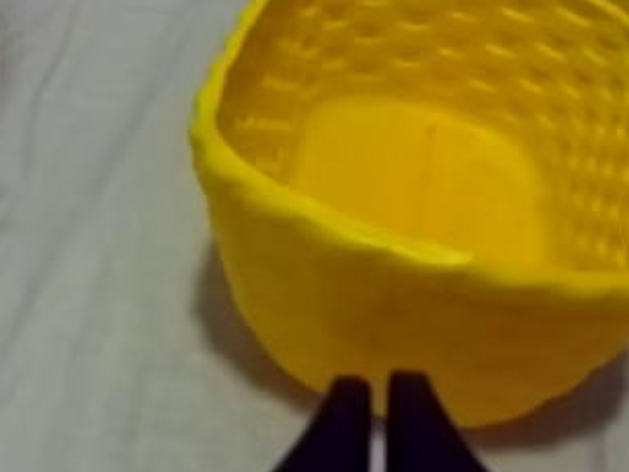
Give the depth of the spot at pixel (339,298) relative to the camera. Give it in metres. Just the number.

0.23

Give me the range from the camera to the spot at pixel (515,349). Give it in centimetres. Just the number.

23

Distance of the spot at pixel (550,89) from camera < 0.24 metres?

No

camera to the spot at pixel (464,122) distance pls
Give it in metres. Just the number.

0.41

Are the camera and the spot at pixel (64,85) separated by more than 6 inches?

Yes

